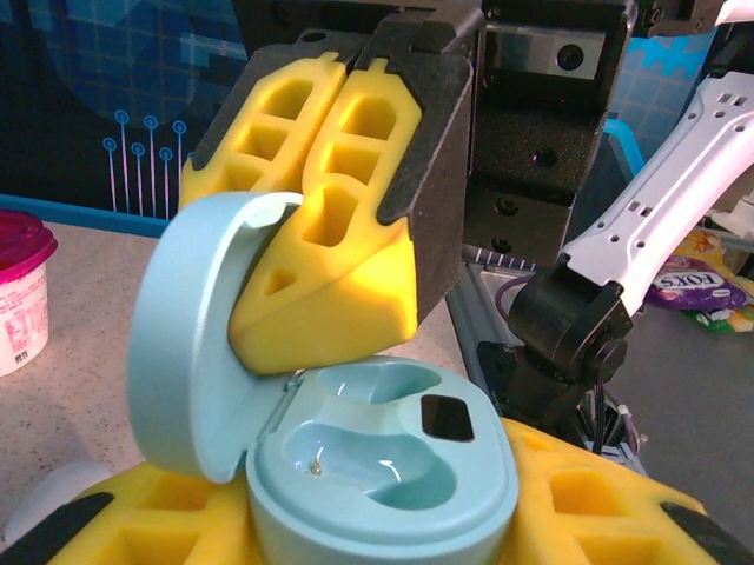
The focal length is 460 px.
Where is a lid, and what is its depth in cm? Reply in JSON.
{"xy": [189, 340], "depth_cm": 4.7}
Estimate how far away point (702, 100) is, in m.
0.35
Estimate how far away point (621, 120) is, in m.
0.61
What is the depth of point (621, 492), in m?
0.06
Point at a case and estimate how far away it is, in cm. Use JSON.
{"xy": [390, 470], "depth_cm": 6.8}
